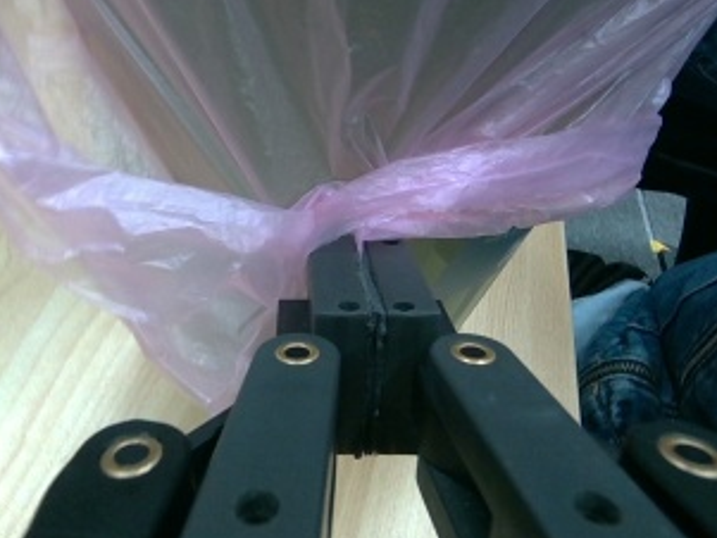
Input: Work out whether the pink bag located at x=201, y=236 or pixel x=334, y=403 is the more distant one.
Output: The pink bag located at x=201, y=236.
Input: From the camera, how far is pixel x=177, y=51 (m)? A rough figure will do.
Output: 0.10 m.
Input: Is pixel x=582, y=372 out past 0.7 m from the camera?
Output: No.
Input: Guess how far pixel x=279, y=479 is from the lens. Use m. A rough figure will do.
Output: 0.05 m.
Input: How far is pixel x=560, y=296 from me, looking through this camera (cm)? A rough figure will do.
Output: 29 cm.
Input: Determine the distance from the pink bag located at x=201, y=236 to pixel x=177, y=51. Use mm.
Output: 42 mm.
